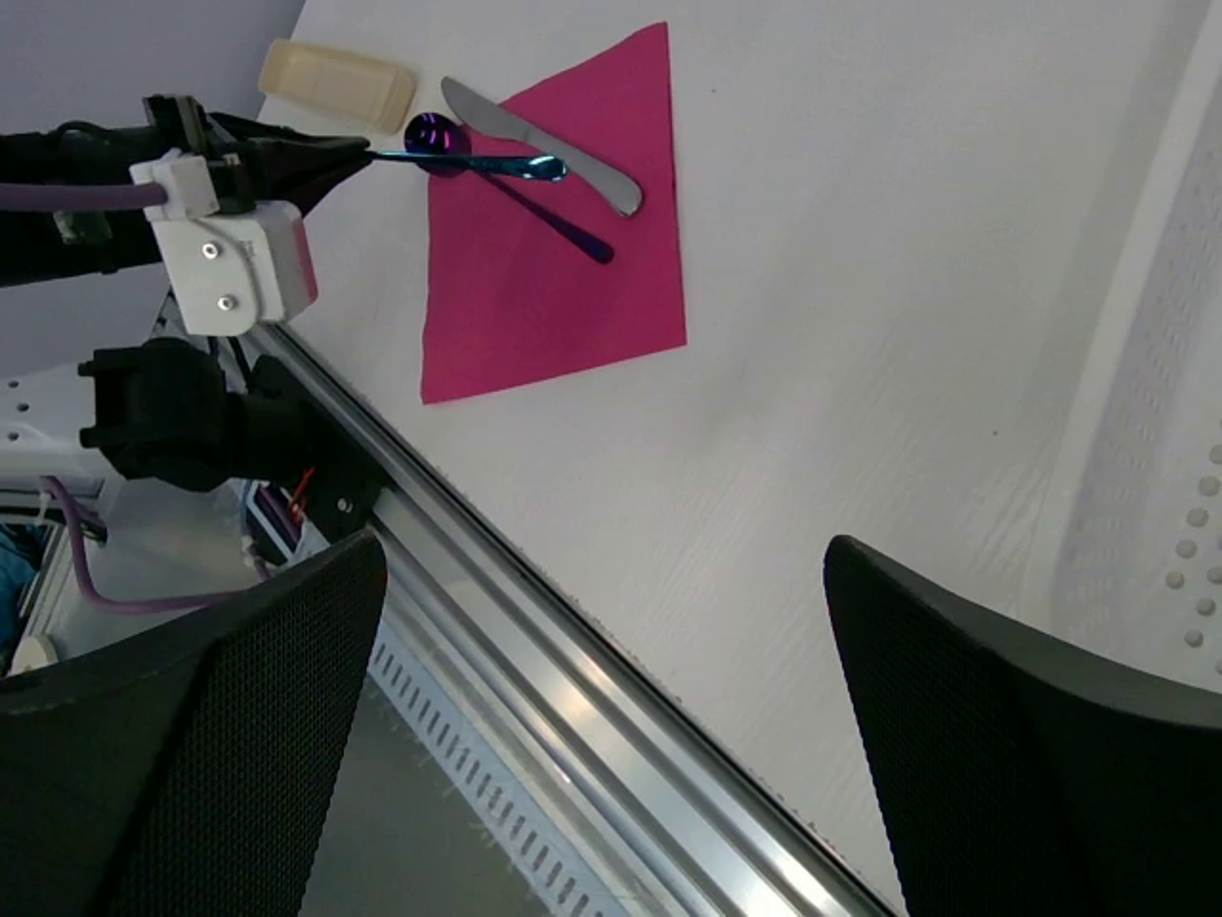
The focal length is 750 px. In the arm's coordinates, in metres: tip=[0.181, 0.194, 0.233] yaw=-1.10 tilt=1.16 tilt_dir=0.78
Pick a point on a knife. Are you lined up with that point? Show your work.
Knife: at (485, 115)
Where the gripper would land if lowered vertically: (896, 577)
Gap right in the image: about -0.248 m
Gap up in the image: about 0.315 m
Image right, in the arm's axes = (cos(yaw), sin(yaw)) = (cos(-1.10), sin(-1.10)) = (0.454, -0.891)
Image up, in the arm's axes = (-sin(yaw), cos(yaw)) = (0.891, 0.454)
Move = gap right * image right + gap up * image up = -0.248 * (0.454, -0.891) + 0.315 * (0.891, 0.454) = (0.168, 0.364) m
New position = tip + move = (0.181, 0.194) + (0.168, 0.364) = (0.349, 0.558) m
Length of the move = sqrt(0.168^2 + 0.364^2) = 0.401 m
Lined up (within 0.02 m)? 0.401 >= 0.02, so no
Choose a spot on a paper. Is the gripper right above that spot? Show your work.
Paper: at (524, 310)
Where the gripper would land if lowered vertically: (896, 577)
Gap right in the image: about -0.215 m
Gap up in the image: about 0.169 m
Image right, in the arm's axes = (cos(yaw), sin(yaw)) = (cos(-1.10), sin(-1.10)) = (0.454, -0.891)
Image up, in the arm's axes = (-sin(yaw), cos(yaw)) = (0.891, 0.454)
Move = gap right * image right + gap up * image up = -0.215 * (0.454, -0.891) + 0.169 * (0.891, 0.454) = (0.053, 0.268) m
New position = tip + move = (0.181, 0.194) + (0.053, 0.268) = (0.234, 0.462) m
Length of the move = sqrt(0.053^2 + 0.268^2) = 0.273 m
Lined up (within 0.02 m)? 0.273 >= 0.02, so no
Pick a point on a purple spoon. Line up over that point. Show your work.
Purple spoon: at (430, 132)
Where the gripper would land if lowered vertically: (896, 577)
Gap right in the image: about -0.278 m
Gap up in the image: about 0.302 m
Image right, in the arm's axes = (cos(yaw), sin(yaw)) = (cos(-1.10), sin(-1.10)) = (0.454, -0.891)
Image up, in the arm's axes = (-sin(yaw), cos(yaw)) = (0.891, 0.454)
Move = gap right * image right + gap up * image up = -0.278 * (0.454, -0.891) + 0.302 * (0.891, 0.454) = (0.143, 0.385) m
New position = tip + move = (0.181, 0.194) + (0.143, 0.385) = (0.324, 0.579) m
Length of the move = sqrt(0.143^2 + 0.385^2) = 0.411 m
Already lined up (within 0.02 m)? 0.411 >= 0.02, so no
